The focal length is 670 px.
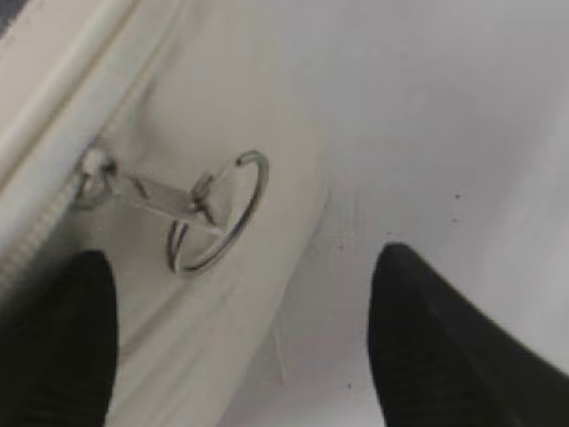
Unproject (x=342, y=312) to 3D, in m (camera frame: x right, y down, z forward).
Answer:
(0.020, 0.034, 0.241)

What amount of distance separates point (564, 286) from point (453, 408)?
156 millimetres

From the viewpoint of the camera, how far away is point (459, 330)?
91 millimetres

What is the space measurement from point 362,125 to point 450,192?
4.1 centimetres

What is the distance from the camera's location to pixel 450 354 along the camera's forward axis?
3.40 inches

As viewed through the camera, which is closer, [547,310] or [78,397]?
[78,397]

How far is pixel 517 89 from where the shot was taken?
0.240 m

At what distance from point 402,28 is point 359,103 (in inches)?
1.33

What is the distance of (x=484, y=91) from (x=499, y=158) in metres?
0.026

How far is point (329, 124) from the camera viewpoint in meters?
0.257

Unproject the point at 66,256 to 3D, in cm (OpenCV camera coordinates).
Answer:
(-3.6, 0.7, 10.9)

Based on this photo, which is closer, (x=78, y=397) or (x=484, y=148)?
(x=78, y=397)

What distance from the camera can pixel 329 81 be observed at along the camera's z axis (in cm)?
26.0

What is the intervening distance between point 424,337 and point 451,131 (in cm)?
16.2

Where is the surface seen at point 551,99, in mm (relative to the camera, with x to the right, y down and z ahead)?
(92, -40, 236)

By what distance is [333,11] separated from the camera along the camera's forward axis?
26.6 cm

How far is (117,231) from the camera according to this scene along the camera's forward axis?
119 millimetres

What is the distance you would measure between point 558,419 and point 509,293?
16.1 cm

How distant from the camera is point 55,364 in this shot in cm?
8.9

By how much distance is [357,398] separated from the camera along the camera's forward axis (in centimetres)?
23.3
